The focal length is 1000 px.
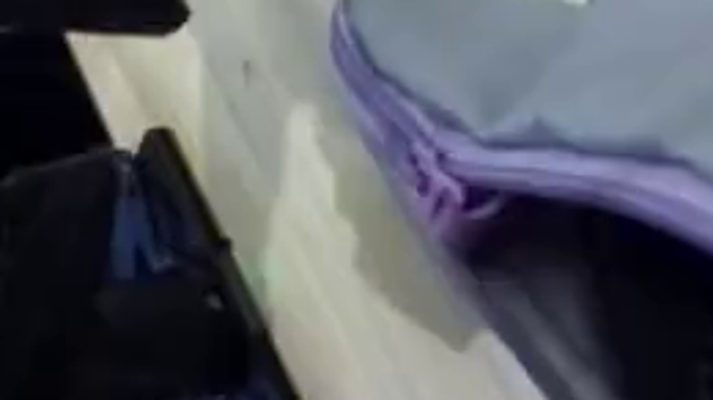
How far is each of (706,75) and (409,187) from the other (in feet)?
0.21

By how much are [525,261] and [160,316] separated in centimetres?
30.8

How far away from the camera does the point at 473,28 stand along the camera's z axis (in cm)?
20.6

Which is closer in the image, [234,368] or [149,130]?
[234,368]

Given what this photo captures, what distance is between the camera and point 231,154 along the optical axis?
469 mm

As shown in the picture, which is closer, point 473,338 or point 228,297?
point 473,338

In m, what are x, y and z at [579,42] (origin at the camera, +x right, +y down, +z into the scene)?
(0.042, -0.030, 0.186)

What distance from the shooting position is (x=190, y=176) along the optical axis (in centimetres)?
50.5

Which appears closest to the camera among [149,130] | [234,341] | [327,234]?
[327,234]

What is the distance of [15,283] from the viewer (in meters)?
0.15

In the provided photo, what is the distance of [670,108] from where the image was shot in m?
0.16

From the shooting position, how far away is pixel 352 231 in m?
0.40

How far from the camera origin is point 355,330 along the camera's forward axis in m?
0.41

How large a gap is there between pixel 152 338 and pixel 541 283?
30.8 cm

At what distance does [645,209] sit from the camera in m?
0.17

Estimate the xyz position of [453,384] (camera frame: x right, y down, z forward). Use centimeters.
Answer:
(3.5, 6.6, 36.7)

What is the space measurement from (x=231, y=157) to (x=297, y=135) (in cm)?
6.4

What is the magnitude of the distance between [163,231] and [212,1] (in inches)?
5.10

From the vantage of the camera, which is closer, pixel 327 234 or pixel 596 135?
pixel 596 135

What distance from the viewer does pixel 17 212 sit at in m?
0.16

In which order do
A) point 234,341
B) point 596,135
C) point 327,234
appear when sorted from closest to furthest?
point 596,135 → point 327,234 → point 234,341

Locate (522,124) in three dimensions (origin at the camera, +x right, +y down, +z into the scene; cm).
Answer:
(2.9, -1.3, 17.4)
